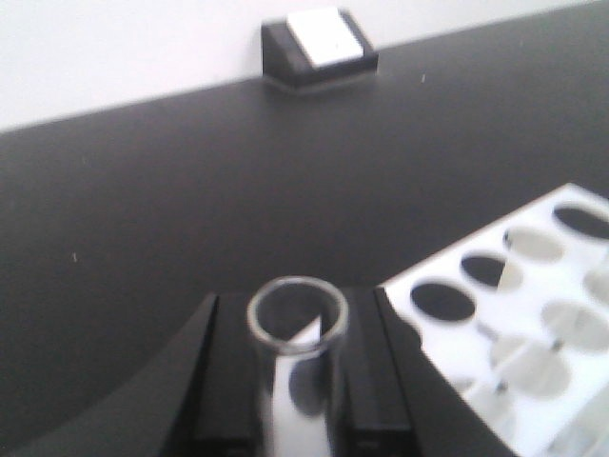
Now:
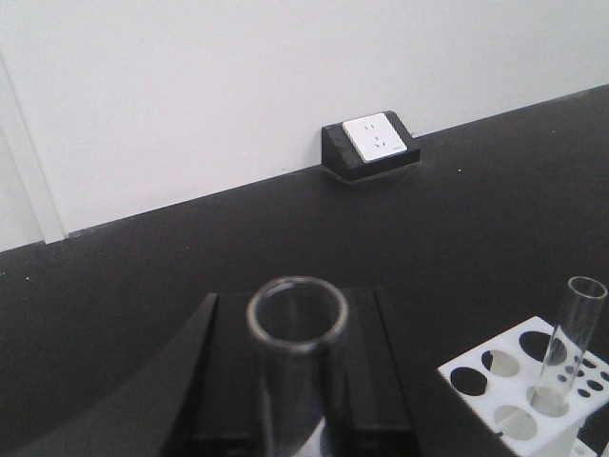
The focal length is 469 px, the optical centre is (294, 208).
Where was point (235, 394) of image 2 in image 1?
on the gripper
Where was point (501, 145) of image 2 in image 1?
[468, 54]
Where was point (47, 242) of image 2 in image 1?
out of view
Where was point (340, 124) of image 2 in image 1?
[284, 22]
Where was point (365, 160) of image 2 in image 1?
[315, 65]
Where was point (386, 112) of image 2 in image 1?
[339, 8]
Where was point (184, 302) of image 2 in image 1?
[71, 223]
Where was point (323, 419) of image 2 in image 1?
moved
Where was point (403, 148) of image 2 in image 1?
[359, 51]
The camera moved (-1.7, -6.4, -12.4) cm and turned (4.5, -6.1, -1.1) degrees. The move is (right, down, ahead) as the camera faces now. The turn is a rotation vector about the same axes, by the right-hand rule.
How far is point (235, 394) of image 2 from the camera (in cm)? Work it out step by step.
Match in image 1: it moves with the camera, so can't triangulate
Depth ≈ 8.4 cm
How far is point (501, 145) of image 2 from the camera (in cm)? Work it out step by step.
Match in image 1: (468, 54)
Lens distortion: small
Corrected for the turn = (468, 54) rotated by (-4.5, 6.1, 1.1) degrees = (525, 92)
Parallax in y = 92 - 145 = -53 px
Pixels from centre = 92 - 208 = -116 px
Depth = (focal length × move down - pixels from centre × move ahead) / parallax = (469 × (-6.4) - (-116) × (-12.4)) / (-53) = (-3001.6 - 1438.4) / (-53) = -4440 / (-53) = 83.8 cm
